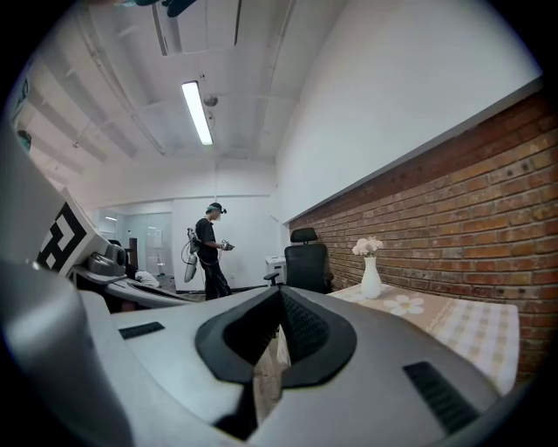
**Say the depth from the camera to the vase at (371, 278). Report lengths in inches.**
20.7 in

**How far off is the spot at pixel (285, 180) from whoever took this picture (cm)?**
248.1 cm

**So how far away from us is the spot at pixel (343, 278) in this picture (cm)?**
119.5 cm

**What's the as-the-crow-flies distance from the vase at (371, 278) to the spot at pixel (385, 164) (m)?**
0.622 m

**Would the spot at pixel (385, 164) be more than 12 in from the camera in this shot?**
Yes

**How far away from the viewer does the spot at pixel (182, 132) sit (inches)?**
82.2 in

